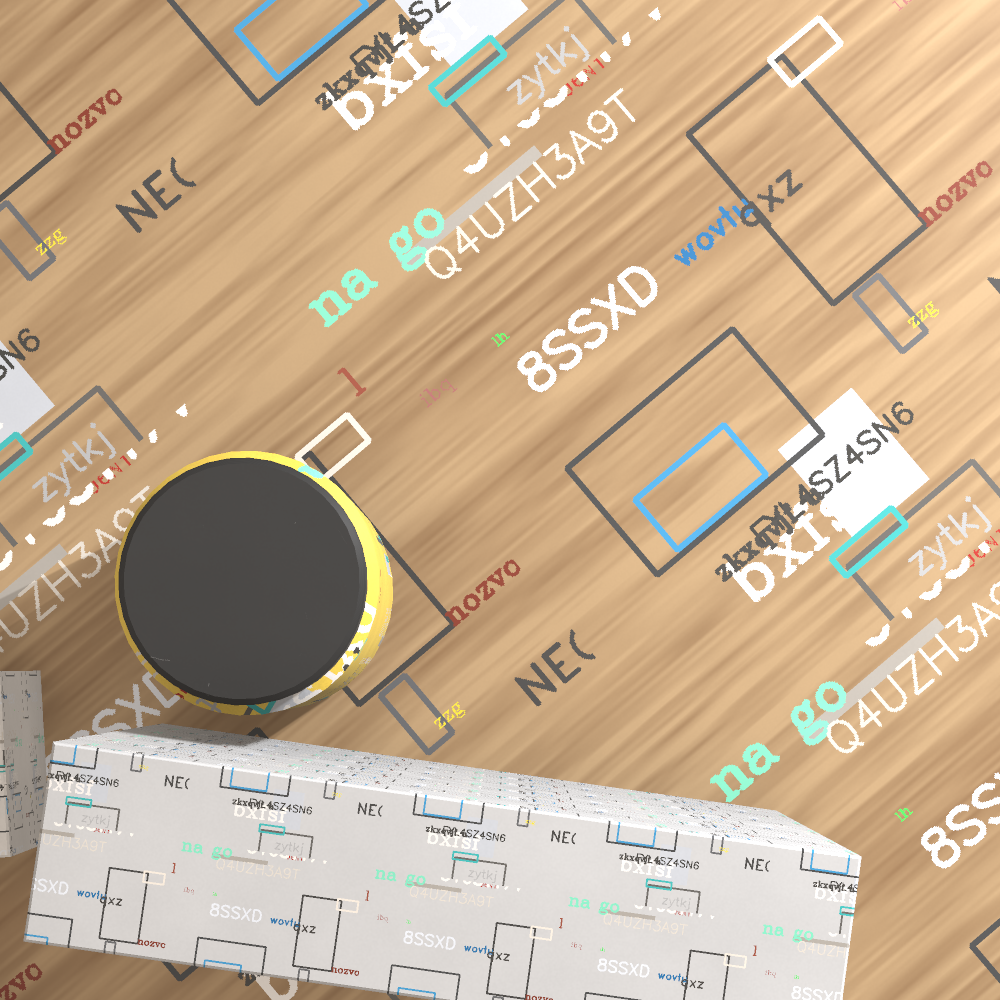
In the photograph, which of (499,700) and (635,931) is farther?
(499,700)

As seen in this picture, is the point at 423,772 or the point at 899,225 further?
the point at 899,225

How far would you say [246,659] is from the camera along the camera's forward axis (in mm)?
990

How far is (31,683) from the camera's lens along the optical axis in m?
1.116

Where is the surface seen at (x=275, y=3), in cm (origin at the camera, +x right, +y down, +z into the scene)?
(-8.3, -18.3, 115.3)

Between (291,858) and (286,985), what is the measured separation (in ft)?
0.932

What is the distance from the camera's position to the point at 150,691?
1.139 meters

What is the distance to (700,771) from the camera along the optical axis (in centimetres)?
113.7

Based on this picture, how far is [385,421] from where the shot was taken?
1144 mm

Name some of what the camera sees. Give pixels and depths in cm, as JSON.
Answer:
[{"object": "jar", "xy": [252, 584], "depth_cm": 99.1}]

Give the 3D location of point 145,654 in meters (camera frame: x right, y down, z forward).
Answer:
(-0.112, 0.049, 0.991)

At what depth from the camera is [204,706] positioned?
100.9cm

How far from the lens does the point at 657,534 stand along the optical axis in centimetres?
114.2

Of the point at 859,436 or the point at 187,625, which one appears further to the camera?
the point at 859,436

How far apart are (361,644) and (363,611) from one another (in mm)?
14

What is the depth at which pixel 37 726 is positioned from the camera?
1123mm

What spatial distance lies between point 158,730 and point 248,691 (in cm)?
8.3
